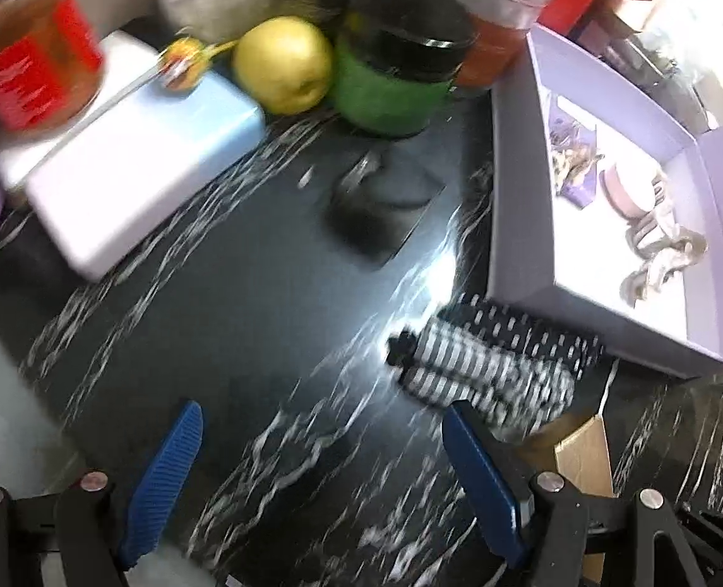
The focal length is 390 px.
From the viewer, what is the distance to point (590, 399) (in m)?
0.215

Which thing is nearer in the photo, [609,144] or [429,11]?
[429,11]

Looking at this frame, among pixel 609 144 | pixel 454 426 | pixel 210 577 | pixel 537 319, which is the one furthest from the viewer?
pixel 609 144

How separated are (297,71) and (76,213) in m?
0.133

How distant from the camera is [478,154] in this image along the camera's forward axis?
0.243 m

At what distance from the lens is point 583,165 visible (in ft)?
0.712

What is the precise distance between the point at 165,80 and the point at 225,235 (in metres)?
0.090

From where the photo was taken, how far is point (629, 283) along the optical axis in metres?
0.244

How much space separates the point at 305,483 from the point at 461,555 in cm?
9.9

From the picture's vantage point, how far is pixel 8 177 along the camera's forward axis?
0.454 ft

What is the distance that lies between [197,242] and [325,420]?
0.110 m

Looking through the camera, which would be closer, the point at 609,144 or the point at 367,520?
the point at 367,520

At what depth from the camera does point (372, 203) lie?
178 millimetres

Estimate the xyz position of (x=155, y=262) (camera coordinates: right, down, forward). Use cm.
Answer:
(-10.4, -1.6, 17.7)

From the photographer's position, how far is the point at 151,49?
17.2 centimetres

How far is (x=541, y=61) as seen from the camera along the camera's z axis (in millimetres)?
248

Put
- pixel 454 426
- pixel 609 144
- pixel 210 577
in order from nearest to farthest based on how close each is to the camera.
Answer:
pixel 454 426, pixel 210 577, pixel 609 144

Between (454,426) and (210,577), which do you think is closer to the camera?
(454,426)

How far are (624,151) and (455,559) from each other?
36.0 cm

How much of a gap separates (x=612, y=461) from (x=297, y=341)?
22.6cm

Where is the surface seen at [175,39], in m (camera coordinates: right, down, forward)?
(-0.110, -0.160, 0.182)

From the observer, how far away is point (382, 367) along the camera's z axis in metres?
0.191

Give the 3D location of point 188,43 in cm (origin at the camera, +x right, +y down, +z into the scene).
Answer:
(-8.3, -12.7, 15.0)
